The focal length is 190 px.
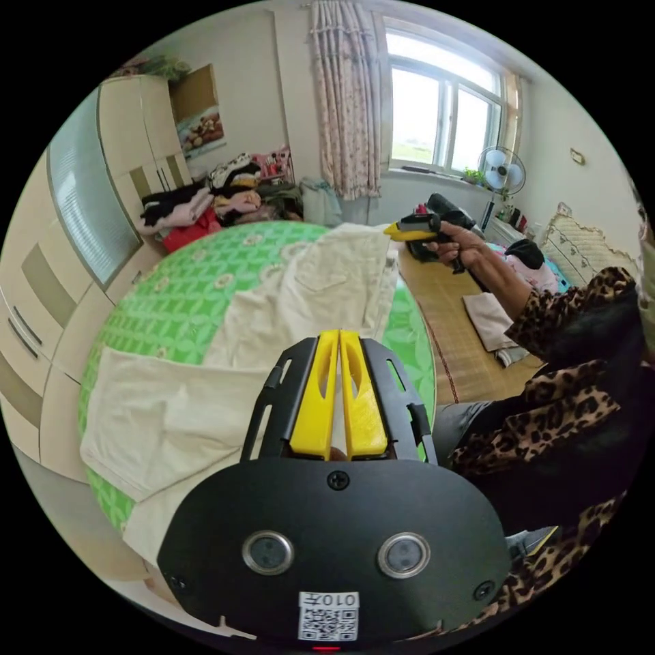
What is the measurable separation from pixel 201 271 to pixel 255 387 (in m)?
0.563

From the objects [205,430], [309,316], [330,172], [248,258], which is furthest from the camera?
[330,172]

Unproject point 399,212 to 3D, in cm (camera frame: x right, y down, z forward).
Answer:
(83.7, -145.9, 193.9)

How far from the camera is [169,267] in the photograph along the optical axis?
668 mm

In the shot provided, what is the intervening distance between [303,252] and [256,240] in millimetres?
300

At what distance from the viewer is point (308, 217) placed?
1.591 meters

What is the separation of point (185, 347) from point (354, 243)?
0.580 m

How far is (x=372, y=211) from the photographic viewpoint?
77.73 inches

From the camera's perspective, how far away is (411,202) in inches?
71.52

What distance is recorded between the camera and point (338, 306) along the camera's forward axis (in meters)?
0.446

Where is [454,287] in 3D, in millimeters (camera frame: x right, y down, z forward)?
(759, -284, 1006)

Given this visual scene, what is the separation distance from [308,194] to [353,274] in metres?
1.580

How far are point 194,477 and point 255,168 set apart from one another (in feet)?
7.200

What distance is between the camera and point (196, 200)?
95.1 centimetres

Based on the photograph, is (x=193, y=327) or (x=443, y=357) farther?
(x=443, y=357)

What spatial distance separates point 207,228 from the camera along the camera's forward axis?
1190mm

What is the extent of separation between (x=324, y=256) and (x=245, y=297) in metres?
0.258

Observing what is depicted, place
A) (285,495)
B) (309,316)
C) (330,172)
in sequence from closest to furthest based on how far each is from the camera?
(285,495) < (309,316) < (330,172)

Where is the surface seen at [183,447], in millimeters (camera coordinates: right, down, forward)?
(-278, 216, 263)

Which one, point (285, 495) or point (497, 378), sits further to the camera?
point (497, 378)

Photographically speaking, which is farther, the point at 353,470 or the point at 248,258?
the point at 248,258

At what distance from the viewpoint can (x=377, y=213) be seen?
1981 mm

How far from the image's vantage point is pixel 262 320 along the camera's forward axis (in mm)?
423
